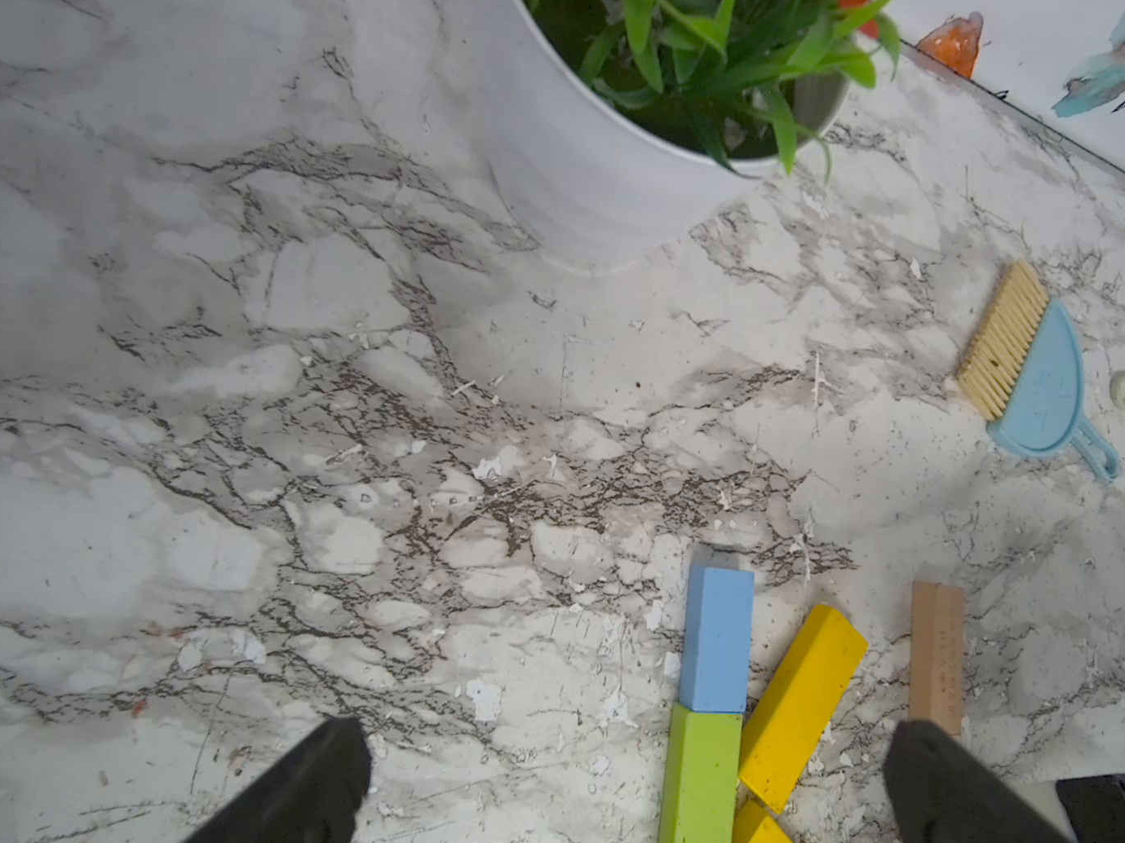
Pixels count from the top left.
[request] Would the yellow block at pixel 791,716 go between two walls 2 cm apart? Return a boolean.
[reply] False
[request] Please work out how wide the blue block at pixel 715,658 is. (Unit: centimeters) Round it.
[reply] I'd put it at 3 cm.
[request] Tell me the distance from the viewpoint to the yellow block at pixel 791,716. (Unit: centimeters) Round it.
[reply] Somewhere near 26 cm.
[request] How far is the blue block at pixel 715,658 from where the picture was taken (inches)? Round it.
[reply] Estimated at 10 in.
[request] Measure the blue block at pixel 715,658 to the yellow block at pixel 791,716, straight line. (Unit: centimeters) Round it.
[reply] It comes to 5 cm.
